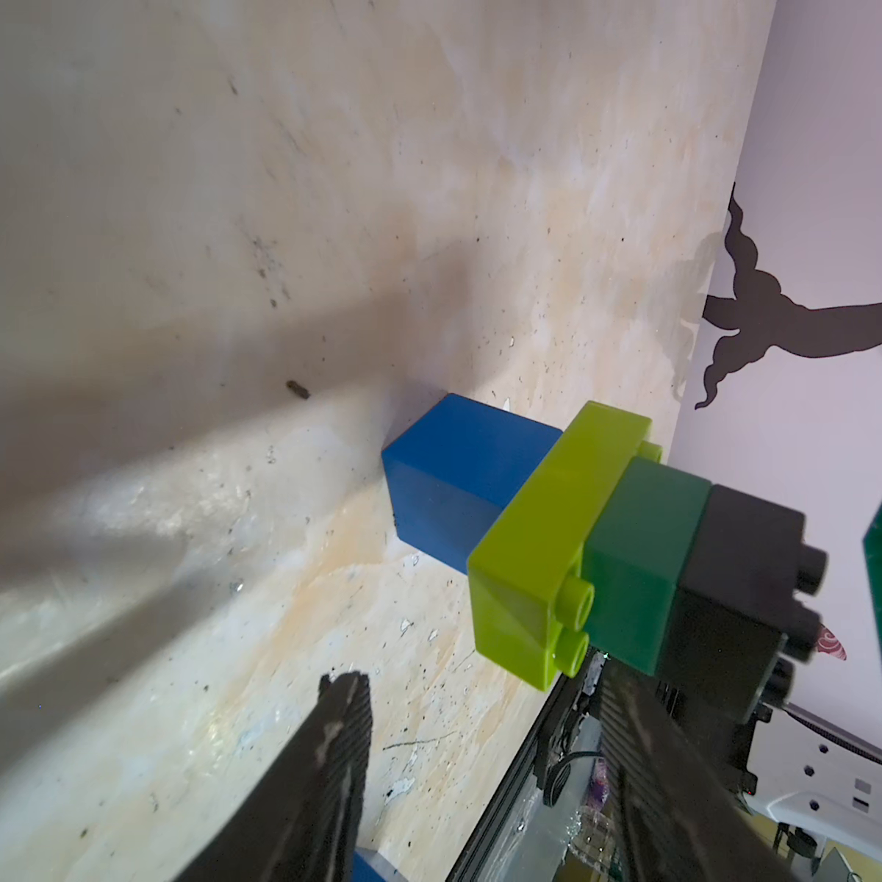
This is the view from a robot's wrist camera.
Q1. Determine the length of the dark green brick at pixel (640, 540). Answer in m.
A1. 0.042 m.

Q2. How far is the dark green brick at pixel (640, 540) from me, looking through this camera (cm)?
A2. 10.3 cm.

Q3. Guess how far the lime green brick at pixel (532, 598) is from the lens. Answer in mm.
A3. 95 mm.

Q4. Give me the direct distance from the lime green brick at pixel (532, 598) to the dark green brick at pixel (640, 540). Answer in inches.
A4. 1.0 in.

